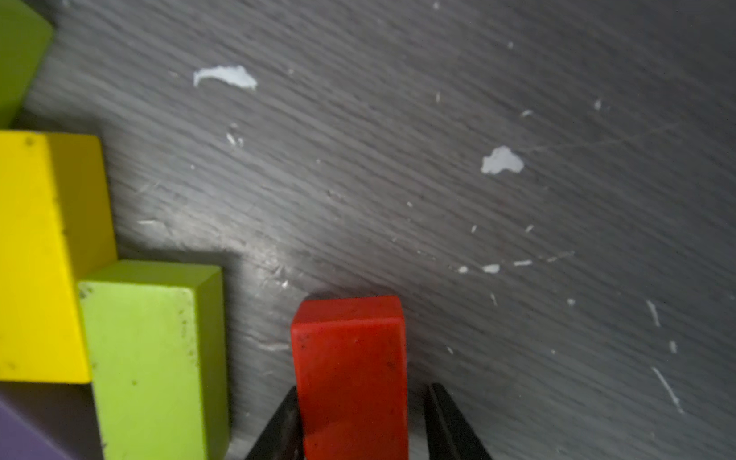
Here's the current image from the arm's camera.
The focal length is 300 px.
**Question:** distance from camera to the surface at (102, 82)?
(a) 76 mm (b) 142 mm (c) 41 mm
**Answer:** a

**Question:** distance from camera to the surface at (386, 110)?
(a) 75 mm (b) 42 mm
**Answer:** a

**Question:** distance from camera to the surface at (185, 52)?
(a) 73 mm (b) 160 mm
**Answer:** a

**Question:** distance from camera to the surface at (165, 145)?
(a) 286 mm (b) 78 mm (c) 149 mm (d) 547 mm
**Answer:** b

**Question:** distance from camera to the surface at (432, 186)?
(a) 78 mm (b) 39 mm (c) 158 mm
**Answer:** a

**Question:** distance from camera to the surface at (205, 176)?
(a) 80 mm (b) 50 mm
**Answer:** a

